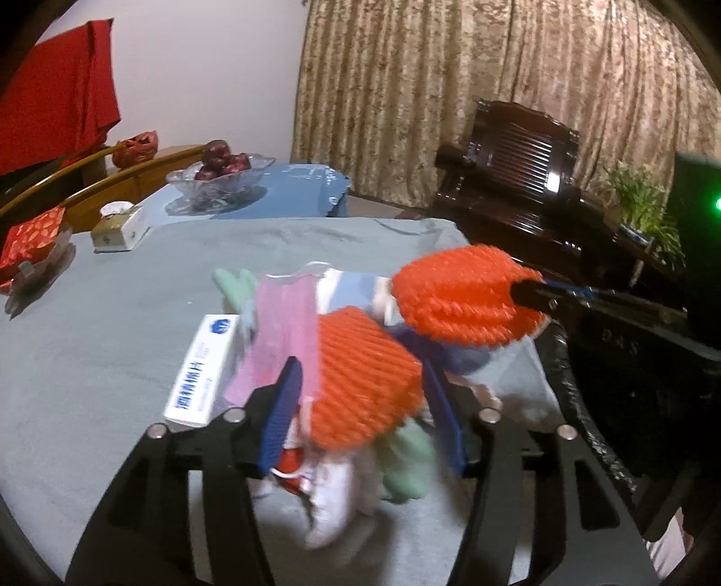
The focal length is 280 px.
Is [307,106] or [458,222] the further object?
[307,106]

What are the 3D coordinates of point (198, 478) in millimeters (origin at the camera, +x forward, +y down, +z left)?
(143, 132, 120)

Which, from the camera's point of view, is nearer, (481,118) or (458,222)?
(458,222)

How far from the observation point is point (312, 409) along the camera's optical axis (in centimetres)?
12.3

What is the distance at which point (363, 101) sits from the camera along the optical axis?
1.79m

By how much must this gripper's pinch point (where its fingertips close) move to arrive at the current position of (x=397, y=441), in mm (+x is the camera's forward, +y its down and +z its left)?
(5, 44, -19)

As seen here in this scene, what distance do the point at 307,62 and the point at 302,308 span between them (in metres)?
2.62

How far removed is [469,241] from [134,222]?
126.1 cm

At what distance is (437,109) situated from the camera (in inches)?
64.42

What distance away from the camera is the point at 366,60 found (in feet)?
5.18

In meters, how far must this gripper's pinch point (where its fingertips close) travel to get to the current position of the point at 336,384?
0.02

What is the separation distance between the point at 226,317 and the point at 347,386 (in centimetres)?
12.5

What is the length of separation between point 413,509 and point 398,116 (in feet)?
7.32

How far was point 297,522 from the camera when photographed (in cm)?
13.3

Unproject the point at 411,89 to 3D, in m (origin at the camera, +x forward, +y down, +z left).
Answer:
(1.619, -1.528, -0.360)

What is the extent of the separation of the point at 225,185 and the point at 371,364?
51.3 cm

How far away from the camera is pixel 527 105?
1255 millimetres

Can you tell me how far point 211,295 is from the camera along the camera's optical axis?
0.991 feet

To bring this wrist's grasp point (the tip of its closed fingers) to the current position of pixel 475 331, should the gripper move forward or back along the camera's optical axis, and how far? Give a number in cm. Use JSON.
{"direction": "forward", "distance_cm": 2.6}

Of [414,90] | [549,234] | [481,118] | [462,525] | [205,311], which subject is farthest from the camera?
[414,90]

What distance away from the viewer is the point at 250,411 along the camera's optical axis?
80 millimetres

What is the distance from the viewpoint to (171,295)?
294mm

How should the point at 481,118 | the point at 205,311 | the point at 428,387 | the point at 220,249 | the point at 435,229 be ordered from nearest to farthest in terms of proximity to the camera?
the point at 428,387
the point at 205,311
the point at 220,249
the point at 435,229
the point at 481,118

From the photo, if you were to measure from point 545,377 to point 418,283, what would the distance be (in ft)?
0.59

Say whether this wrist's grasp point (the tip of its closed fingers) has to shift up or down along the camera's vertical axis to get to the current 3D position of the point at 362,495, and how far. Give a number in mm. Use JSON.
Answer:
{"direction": "down", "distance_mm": 89}

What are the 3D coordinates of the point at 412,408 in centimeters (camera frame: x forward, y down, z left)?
(12.4, 5.4, -2.4)
